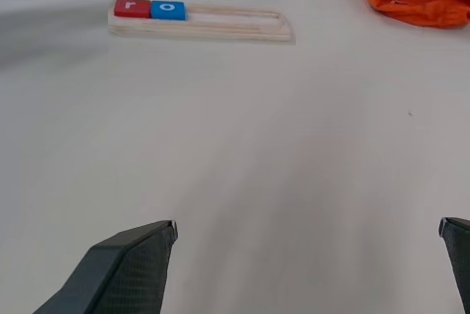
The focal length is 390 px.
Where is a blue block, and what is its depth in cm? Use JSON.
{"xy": [162, 9], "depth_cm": 37.9}
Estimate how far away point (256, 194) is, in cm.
23.9
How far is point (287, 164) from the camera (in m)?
0.262
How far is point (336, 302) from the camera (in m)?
0.191
